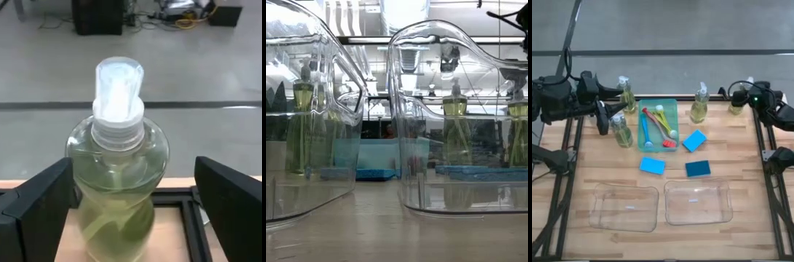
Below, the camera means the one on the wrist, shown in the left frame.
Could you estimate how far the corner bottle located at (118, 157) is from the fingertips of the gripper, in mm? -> The fingertips are 19 mm from the corner bottle located at (118, 157).
